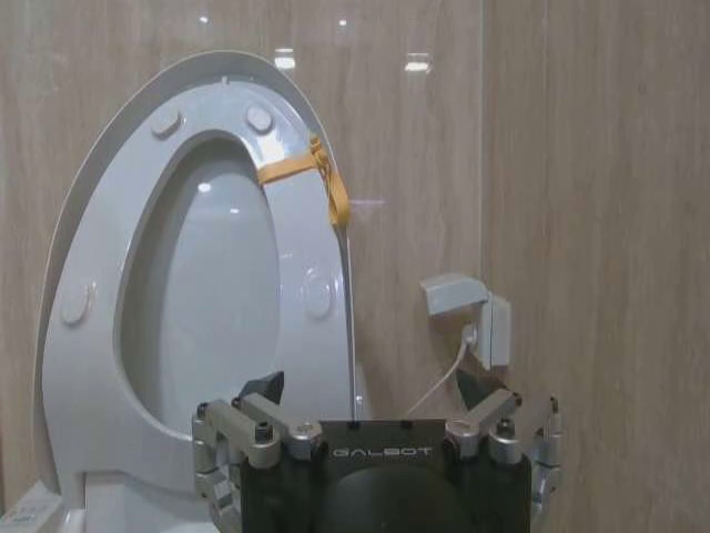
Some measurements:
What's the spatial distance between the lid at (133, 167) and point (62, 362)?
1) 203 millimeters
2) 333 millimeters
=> 1
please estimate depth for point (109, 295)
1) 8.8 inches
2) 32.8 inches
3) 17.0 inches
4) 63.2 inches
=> 3
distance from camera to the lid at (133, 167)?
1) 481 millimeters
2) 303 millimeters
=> 1
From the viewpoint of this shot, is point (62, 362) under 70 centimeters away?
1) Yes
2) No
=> 1
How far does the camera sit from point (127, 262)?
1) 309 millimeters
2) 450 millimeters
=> 2
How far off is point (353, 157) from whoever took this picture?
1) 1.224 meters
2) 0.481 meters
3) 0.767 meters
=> 3
